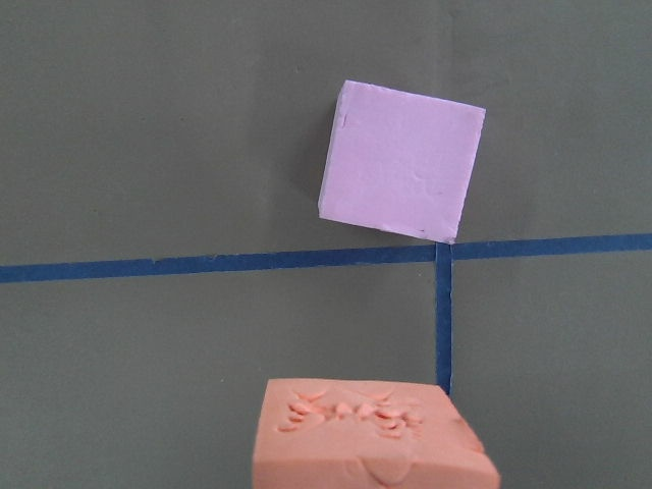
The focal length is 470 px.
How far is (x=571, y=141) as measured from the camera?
0.263 meters

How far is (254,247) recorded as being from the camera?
26.6 centimetres

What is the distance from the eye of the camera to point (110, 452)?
0.284 meters

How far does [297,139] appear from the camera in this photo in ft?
0.844

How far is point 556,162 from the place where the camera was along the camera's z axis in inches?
10.44

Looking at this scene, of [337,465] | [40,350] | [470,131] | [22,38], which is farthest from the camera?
[40,350]

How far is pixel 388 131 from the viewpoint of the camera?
20.1 centimetres

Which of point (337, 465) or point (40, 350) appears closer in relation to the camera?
point (337, 465)

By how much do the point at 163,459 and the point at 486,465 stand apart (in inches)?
9.04

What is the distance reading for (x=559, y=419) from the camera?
0.292 meters

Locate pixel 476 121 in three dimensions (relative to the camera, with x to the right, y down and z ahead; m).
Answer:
(0.064, -0.053, 0.202)

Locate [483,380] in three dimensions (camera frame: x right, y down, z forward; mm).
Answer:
(94, 80, 285)

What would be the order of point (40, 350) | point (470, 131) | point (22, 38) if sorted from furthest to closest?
point (40, 350) → point (22, 38) → point (470, 131)

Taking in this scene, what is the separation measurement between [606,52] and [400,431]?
240 millimetres

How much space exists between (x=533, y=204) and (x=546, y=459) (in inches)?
6.35

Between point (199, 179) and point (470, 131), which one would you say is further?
point (199, 179)

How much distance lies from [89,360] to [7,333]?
48 millimetres

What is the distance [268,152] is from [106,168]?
88 millimetres

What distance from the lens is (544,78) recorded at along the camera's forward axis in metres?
0.257

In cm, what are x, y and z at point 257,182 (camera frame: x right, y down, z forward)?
(-3.8, -3.5, 26.0)

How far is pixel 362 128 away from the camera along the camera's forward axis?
0.658ft

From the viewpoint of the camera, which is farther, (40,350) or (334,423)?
(40,350)

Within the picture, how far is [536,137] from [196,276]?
0.673 ft
